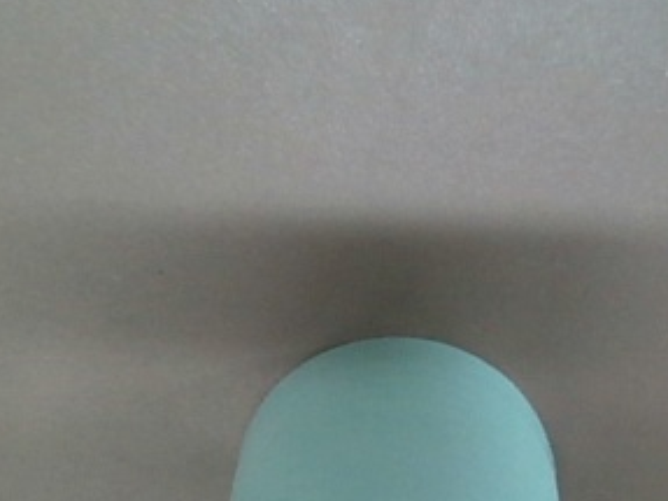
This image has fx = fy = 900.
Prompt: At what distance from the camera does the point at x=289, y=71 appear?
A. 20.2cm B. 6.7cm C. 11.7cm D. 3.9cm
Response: A.

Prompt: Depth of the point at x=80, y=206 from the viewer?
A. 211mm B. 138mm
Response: A.

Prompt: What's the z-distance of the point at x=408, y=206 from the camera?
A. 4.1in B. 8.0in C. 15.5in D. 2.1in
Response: B.

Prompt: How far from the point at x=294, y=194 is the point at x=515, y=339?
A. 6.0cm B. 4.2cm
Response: A.

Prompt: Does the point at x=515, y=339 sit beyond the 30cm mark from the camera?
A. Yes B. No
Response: B.

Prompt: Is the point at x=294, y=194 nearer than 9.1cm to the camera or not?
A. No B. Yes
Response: A.

